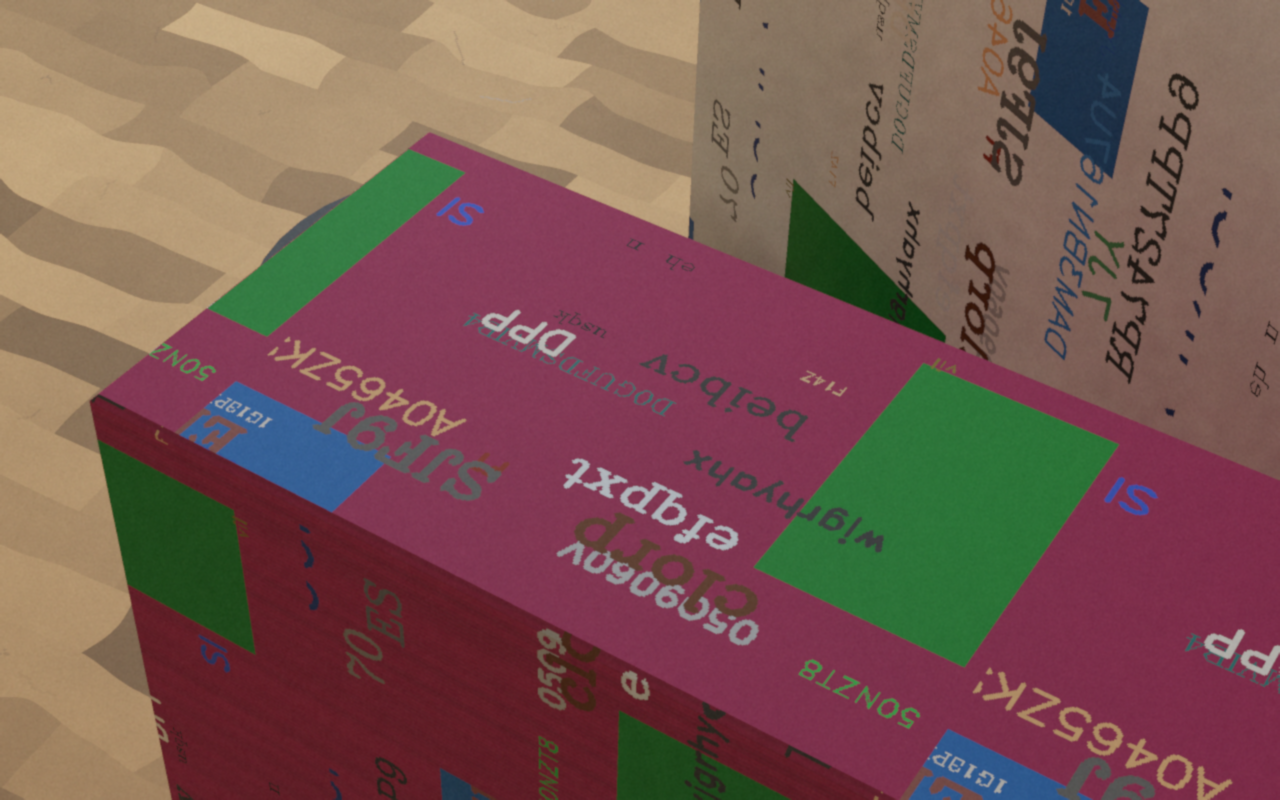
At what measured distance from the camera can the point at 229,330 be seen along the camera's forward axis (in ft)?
0.759

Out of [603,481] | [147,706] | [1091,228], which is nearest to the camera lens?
[603,481]

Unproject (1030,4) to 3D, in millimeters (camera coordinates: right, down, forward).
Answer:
(58, -59, 315)

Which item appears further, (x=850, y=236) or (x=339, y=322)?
(x=850, y=236)

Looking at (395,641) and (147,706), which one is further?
(147,706)

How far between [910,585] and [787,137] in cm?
20.3

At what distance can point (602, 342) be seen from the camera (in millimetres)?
231

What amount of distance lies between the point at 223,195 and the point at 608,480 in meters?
0.360

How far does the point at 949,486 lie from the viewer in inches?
8.50

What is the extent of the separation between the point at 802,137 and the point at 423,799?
0.192 metres

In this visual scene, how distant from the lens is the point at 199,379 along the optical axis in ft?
0.739

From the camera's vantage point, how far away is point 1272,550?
21.0cm

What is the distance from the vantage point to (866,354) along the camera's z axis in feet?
0.757

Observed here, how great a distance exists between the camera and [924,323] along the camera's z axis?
37.2 centimetres

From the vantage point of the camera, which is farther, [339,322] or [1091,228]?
[1091,228]

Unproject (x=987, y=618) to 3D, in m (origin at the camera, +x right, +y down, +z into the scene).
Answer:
(0.033, 0.021, 0.203)

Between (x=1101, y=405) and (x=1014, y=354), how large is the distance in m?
0.023

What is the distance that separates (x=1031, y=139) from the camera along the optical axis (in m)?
0.325

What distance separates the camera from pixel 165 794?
410 mm

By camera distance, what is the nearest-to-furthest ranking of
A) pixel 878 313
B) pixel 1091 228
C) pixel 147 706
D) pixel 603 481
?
1. pixel 603 481
2. pixel 1091 228
3. pixel 878 313
4. pixel 147 706

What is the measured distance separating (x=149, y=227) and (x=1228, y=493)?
0.380 metres

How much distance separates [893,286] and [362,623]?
0.181m

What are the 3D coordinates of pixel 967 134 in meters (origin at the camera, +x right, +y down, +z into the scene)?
(0.053, -0.043, 0.341)
